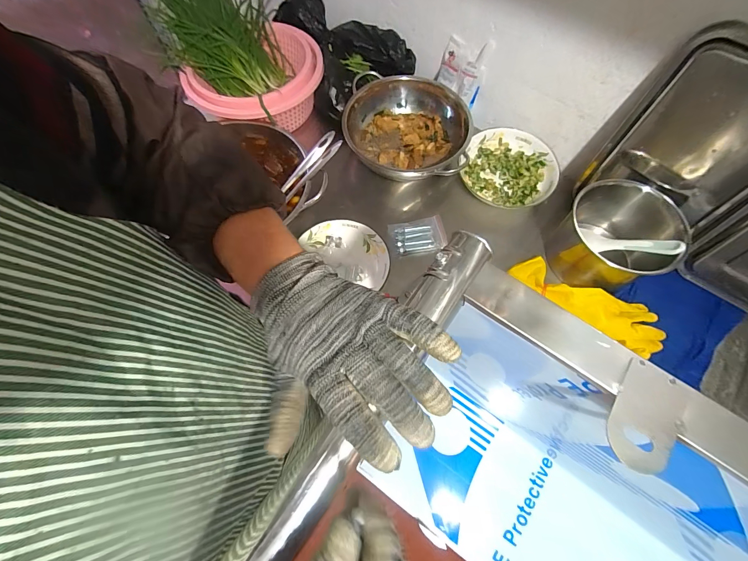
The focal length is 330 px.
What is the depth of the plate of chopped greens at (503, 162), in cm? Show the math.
Opposite edges: (459, 172), (560, 172)
Physical size: about 21.3 cm
Size in the image = 560 - 459 = 101 px
Distance = focal length * physical size / size in the image = 330 * 21.3 / 101 = 69.6 cm
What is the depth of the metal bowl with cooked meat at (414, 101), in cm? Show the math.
Opposite edges: (341, 126), (472, 126)
Physical size: about 28.2 cm
Size in the image = 472 - 341 = 131 px
Distance = focal length * physical size / size in the image = 330 * 28.2 / 131 = 71.0 cm
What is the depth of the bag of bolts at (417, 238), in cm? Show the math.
Opposite edges: (390, 243), (445, 231)
Physical size: about 10.9 cm
Size in the image = sqrt((445 - 390)^2 + (243 - 231)^2) = 56 px
Distance = focal length * physical size / size in the image = 330 * 10.9 / 56 = 64.2 cm
